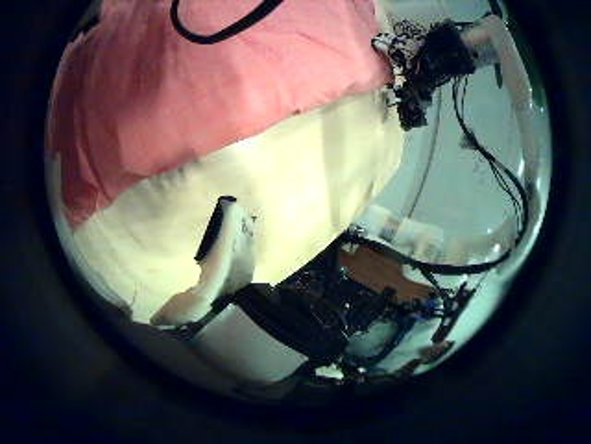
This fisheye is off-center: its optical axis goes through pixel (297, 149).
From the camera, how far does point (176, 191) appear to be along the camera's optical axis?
0.090 metres

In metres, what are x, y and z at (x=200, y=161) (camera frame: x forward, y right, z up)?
(0.100, -0.080, -0.010)

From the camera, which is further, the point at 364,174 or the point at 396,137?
the point at 396,137

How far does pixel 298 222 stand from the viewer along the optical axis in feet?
0.650

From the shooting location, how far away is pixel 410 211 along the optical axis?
98.2 cm

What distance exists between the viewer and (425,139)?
30.23 inches

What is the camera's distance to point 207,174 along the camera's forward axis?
106mm

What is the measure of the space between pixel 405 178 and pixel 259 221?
1.257 metres

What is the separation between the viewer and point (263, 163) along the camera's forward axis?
0.139 meters

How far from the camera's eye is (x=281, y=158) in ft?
0.500

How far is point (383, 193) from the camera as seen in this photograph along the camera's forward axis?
3.829ft

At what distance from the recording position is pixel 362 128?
0.256 meters

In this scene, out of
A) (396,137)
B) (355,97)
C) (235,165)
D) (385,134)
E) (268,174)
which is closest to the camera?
(235,165)

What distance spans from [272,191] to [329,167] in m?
0.100

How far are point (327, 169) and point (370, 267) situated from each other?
5.515 feet

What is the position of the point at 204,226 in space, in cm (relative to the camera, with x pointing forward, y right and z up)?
(10.8, -9.0, -7.4)

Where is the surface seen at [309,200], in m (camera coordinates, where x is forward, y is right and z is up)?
(0.201, 0.017, -0.076)

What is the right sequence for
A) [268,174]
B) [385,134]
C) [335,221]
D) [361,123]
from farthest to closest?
[385,134] → [335,221] → [361,123] → [268,174]

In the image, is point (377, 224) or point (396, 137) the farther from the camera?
point (396, 137)

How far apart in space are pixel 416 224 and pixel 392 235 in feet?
0.262

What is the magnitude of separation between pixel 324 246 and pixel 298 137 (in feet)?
0.907

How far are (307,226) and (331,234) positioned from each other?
0.365 feet

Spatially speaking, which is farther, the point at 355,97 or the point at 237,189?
the point at 355,97
